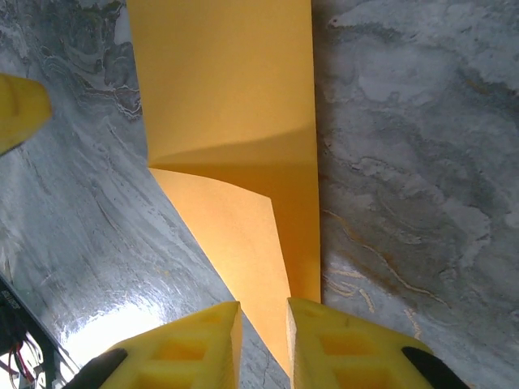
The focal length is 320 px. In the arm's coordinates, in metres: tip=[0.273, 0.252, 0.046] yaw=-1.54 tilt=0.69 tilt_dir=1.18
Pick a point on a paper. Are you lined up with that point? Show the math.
Paper: at (225, 66)
Where the gripper would land if lowered vertically: (310, 280)
Gap right in the image ≈ -0.034 m
Gap up in the image ≈ 0.078 m
Image right, in the arm's axes = (cos(yaw), sin(yaw)) = (cos(-1.54), sin(-1.54)) = (0.031, -1.000)
Image up, in the arm's axes = (-sin(yaw), cos(yaw)) = (1.000, 0.031)
Move = gap right × image right + gap up × image up = -0.034 × (0.031, -1.000) + 0.078 × (1.000, 0.031) = (0.077, 0.036) m
Target = tip + move = (0.273, 0.252) + (0.077, 0.036) = (0.350, 0.288) m
Distance to move = √(0.077² + 0.036²) = 0.085 m
Lined up (within 0.02 m)? 0.085 ≥ 0.02, so no
